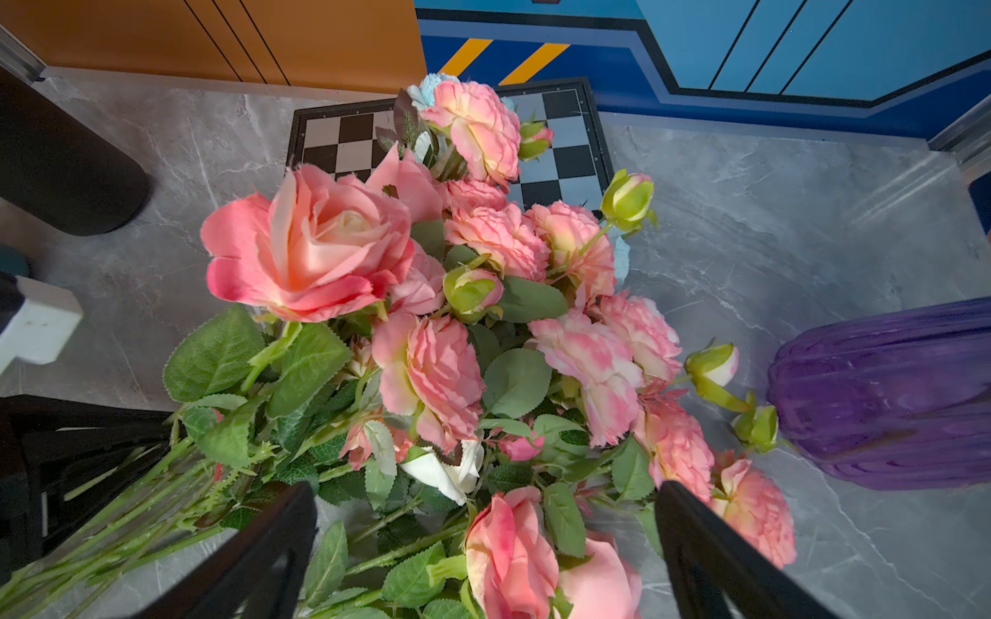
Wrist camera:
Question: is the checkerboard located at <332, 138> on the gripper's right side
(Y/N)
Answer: N.

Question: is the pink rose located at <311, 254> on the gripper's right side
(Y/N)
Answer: N.

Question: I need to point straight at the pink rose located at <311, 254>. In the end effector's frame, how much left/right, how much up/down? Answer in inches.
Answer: To line the gripper up with the pink rose located at <311, 254> in its own frame, it should move 2.4 inches left and 1.9 inches up.

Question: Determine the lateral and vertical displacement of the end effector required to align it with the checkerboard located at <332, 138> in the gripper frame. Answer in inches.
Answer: The gripper should go 6.3 inches left and 2.7 inches up.

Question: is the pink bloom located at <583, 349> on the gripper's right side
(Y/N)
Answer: Y.

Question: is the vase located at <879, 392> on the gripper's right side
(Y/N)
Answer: Y.

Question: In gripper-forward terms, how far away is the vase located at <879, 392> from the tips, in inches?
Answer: Still 3.9 inches.

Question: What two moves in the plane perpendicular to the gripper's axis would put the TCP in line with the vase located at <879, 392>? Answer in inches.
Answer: The sideways and vertical offset from the gripper's axis to the vase located at <879, 392> is 9.1 inches right and 1.9 inches down.

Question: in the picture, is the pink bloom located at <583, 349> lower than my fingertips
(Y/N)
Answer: N.

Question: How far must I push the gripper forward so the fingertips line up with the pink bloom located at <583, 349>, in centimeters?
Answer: Around 9.1 centimeters forward.

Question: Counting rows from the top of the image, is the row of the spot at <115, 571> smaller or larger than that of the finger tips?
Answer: The row number is larger for the spot at <115, 571>.

